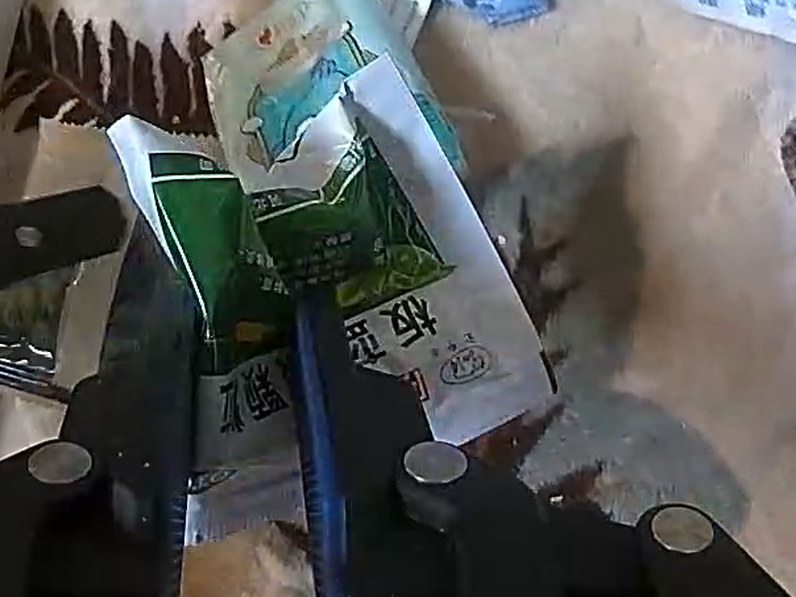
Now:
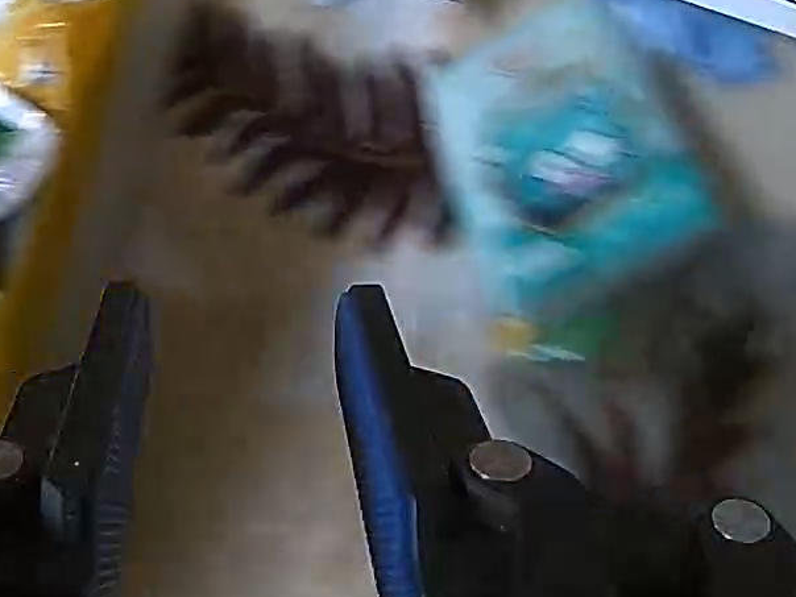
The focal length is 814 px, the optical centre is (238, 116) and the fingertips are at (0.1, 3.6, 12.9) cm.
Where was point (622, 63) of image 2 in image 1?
[369, 21]
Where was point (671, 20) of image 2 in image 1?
out of view
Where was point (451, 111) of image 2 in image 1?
[228, 86]
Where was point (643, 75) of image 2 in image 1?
[400, 27]
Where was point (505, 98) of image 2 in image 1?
[268, 69]
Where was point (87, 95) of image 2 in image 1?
out of view
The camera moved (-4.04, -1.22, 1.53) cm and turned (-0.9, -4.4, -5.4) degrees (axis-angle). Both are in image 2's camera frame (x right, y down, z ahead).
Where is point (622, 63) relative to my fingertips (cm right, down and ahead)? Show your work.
In image 1: (369, 21)
Lens distortion: too large to triangulate
Depth by eye ≈ 18.5 cm
Right of the camera ≈ 9.5 cm
Down from the camera ≈ -1.3 cm
From the fingertips = (right, down, depth) − fingertips = (9.5, -1.3, 18.5) − (0.1, 3.6, 12.9) = (9.4, -4.9, 5.6) cm
Between the fingers? no
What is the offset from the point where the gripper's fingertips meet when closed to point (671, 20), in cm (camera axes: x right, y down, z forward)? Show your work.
In image 1: out of view, so can't triangulate
Depth by eye ≈ 19.0 cm
Right of the camera ≈ 11.3 cm
Down from the camera ≈ -2.5 cm
From the fingertips = (right, down, depth) − fingertips = (11.3, -2.5, 19.0) − (0.1, 3.6, 12.9) = (11.2, -6.1, 6.1) cm
Between the fingers? no
